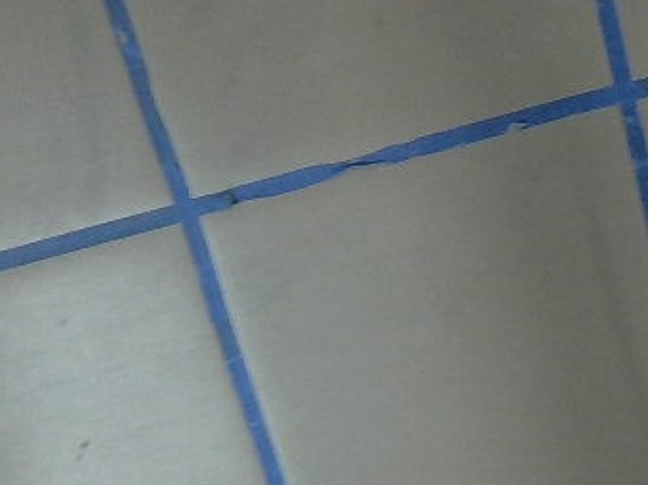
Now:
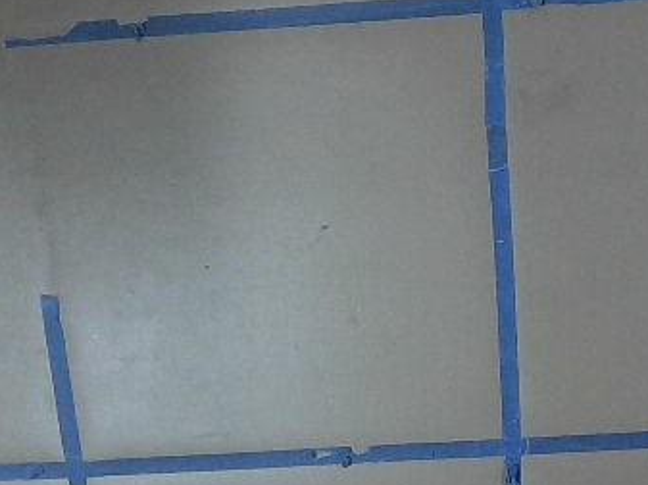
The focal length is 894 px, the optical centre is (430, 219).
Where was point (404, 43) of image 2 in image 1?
[114, 264]
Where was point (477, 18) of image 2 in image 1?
[177, 228]
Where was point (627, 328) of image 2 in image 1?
[393, 477]
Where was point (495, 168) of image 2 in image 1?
[230, 360]
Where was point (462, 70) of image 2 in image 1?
[175, 277]
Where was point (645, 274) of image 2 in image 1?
[396, 426]
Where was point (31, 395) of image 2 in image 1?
out of view
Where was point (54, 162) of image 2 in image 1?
out of view
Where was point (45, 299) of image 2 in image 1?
out of view
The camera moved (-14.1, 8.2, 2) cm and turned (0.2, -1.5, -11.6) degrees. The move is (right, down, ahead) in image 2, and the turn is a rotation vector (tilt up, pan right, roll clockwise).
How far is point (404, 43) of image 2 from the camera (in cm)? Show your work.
Same point in image 1: (114, 264)
Lens distortion: small
With the camera's turn undone = (114, 264) rotated by (-0.2, 1.5, 11.6) degrees = (137, 205)
Parallax in x = 137 − 404 = -267 px
Pixels from centre = 137 − 430 = -293 px
Depth = (focal length × move right − pixels from centre × move ahead) ÷ parallax = (894 × (-14.1) − (-293) × 2) ÷ (-267) = (-12605.4 − (-586)) ÷ (-267) = -12019.4 ÷ (-267) = 45.0 cm
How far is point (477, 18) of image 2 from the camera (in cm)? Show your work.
Same point in image 1: (177, 228)
Lens distortion: small
With the camera's turn undone = (177, 228) rotated by (-0.2, 1.5, 11.6) degrees = (205, 183)
Parallax in x = 205 − 477 = -272 px
Pixels from centre = 205 − 430 = -225 px
Depth = (focal length × move right − pixels from centre × move ahead) ÷ parallax = (894 × (-14.1) − (-225) × 2) ÷ (-272) = (-12605.4 − (-450)) ÷ (-272) = -12155.4 ÷ (-272) = 44.7 cm
